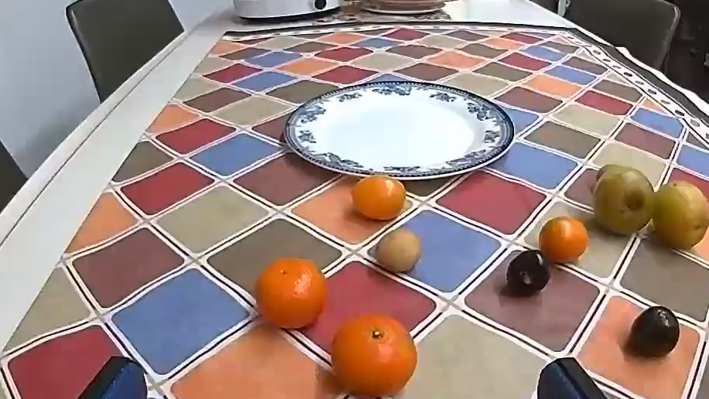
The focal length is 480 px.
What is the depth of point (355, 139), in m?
0.445
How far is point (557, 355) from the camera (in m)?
0.234
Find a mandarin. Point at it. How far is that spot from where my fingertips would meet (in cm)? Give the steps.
Where the fingertips would meet: at (341, 350), depth ≈ 13.1 cm
Mandarin: at (373, 355), depth ≈ 21.1 cm
Forward = object depth - fingertip depth = 21.1 - 13.1 = 8.0 cm
Right of the fingertips ≈ 1.4 cm
Down from the fingertips ≈ 2.4 cm
Total distance = √(forward² + right² + down²) = √(8.0² + 1.4² + 2.4²) = 8.5 cm
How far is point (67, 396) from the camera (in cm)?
22.2
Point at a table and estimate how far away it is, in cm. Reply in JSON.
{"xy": [162, 65], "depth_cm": 73.9}
